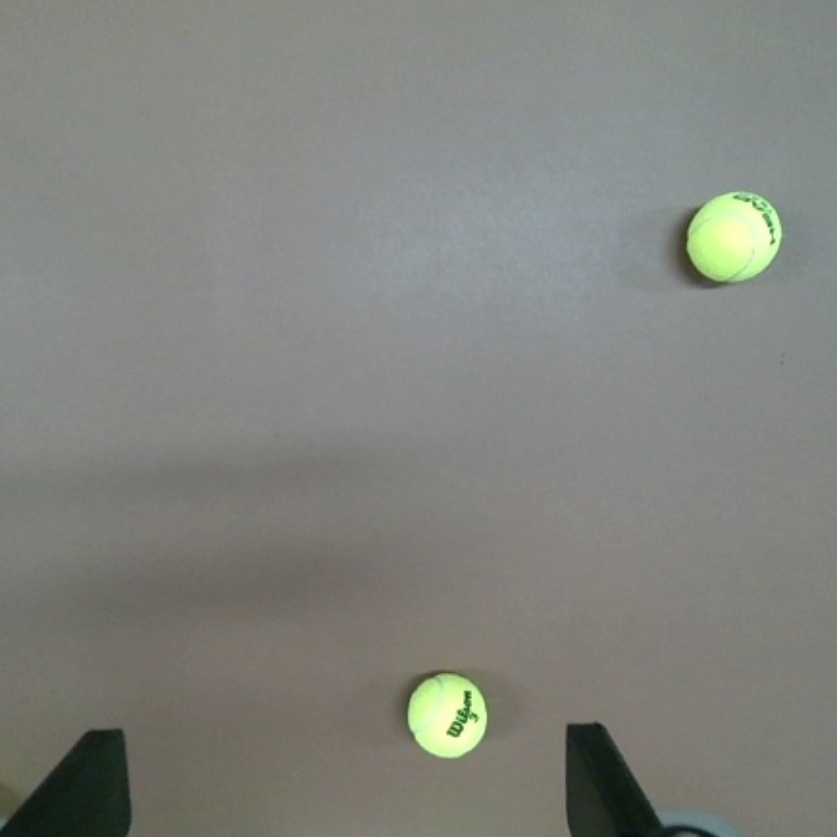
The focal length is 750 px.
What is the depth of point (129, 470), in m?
0.642
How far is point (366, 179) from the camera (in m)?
0.598
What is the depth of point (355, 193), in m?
0.600
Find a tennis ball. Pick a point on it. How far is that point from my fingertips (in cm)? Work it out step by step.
Where the fingertips would meet: at (347, 735), depth ~ 16.4 cm
Tennis ball: at (735, 226), depth ~ 54.7 cm
Forward = object depth - fingertip depth = 54.7 - 16.4 = 38.3 cm
Right of the fingertips ~ 26.2 cm
Down from the fingertips ~ -23.6 cm
Distance = sqrt(forward**2 + right**2 + down**2) = sqrt(38.3**2 + 26.2**2 + (-23.6)**2) = 52.1 cm
